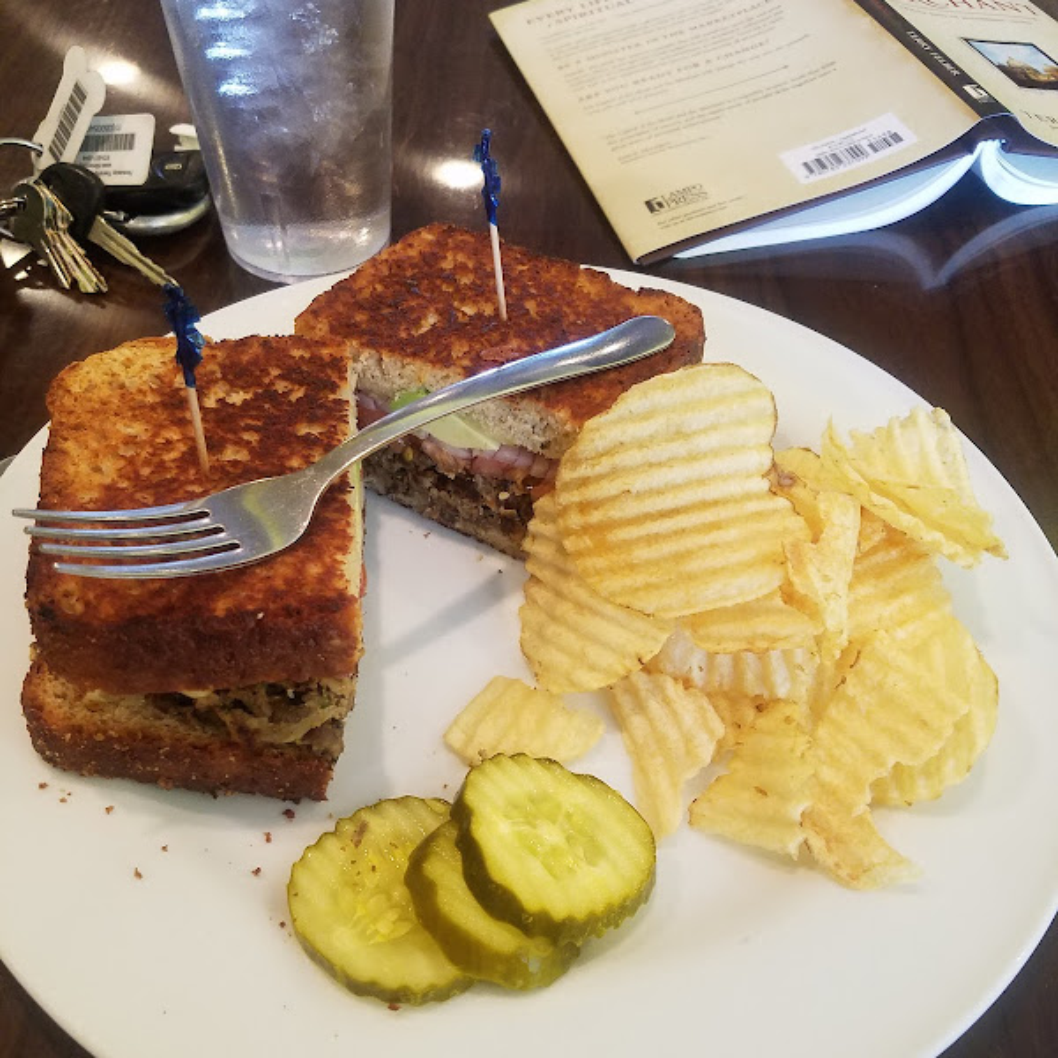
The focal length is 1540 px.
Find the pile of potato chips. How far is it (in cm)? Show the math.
Pixel: (753, 618)
Endpoints: (547, 496), (976, 755)
Size in pixels = sqrt((976 - 547)^2 + (755 - 496)^2) = 501 px
Actual size: about 13.8 cm
Depth = focal length * actual size / size in pixels = 1540 * 13.8 / 501 = 42.4 cm
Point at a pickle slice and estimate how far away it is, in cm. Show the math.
Pixel: (372, 905)
Endpoints: (355, 812), (390, 1002)
Size in pixels = sqrt((390 - 355)^2 + (1002 - 812)^2) = 193 px
Actual size: about 4.6 cm
Depth = focal length * actual size / size in pixels = 1540 * 4.6 / 193 = 36.7 cm
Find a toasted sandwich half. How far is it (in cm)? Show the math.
Pixel: (203, 630)
Endpoints: (193, 789), (210, 344)
Size in pixels = sqrt((210 - 193)^2 + (789 - 344)^2) = 445 px
Actual size: about 11.7 cm
Depth = focal length * actual size / size in pixels = 1540 * 11.7 / 445 = 40.5 cm
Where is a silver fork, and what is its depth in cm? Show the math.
Pixel: (298, 491)
Endpoints: (60, 570), (669, 327)
Size in pixels = sqrt((669 - 60)^2 + (570 - 327)^2) = 656 px
Actual size: about 17.2 cm
Depth = focal length * actual size / size in pixels = 1540 * 17.2 / 656 = 40.4 cm
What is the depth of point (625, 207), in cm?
61.3
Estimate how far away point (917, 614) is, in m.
0.43
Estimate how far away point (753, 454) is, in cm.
42.8
